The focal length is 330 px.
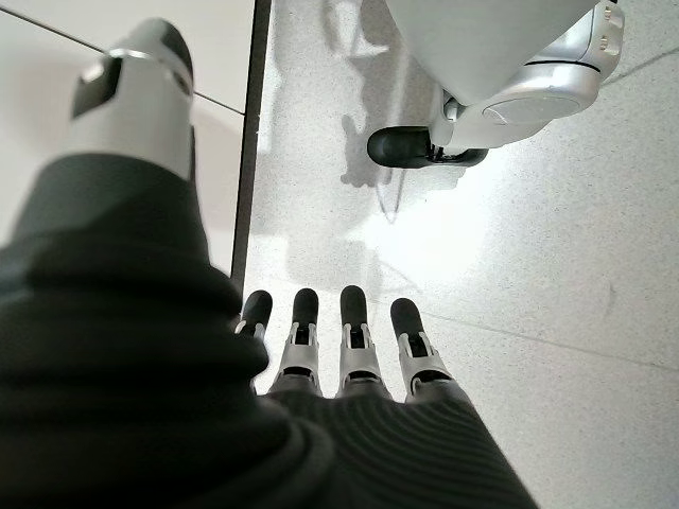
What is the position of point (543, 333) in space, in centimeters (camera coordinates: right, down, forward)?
(36.5, 15.7, 55.3)

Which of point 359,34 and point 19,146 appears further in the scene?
point 359,34

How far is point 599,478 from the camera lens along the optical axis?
1.867 feet

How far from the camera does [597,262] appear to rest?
52.4cm

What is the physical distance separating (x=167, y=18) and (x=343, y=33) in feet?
0.991

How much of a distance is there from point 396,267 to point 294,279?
0.192 meters

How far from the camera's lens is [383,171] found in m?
0.579

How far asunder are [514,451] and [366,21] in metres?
0.761

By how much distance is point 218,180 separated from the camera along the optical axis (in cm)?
52.9

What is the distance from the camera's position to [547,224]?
0.530 metres

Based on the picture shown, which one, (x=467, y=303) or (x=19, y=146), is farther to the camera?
(x=467, y=303)

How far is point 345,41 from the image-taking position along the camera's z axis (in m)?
0.571

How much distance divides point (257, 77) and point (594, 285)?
63.9 cm

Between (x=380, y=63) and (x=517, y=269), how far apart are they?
1.326 feet

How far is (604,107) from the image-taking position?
0.494 meters

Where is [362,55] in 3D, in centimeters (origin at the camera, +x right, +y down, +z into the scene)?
(7.5, -30.1, 56.7)

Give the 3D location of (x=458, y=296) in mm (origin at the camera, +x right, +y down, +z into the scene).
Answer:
(240, 103, 574)

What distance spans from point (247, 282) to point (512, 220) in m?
0.480

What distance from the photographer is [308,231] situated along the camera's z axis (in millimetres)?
625

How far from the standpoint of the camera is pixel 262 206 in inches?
25.14

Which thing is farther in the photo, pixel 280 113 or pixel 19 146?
pixel 280 113
